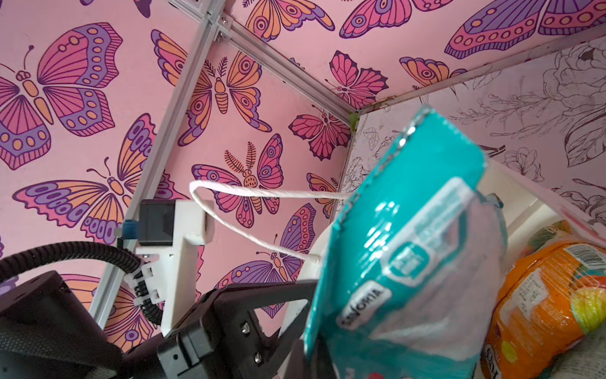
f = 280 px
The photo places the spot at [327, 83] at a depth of 68.7 cm.
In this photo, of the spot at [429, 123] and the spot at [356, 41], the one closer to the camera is the spot at [429, 123].
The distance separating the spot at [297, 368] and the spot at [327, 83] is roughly 67.7 cm.
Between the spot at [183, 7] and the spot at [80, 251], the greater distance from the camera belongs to the spot at [183, 7].
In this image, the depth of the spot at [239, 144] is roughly 61.5 cm.
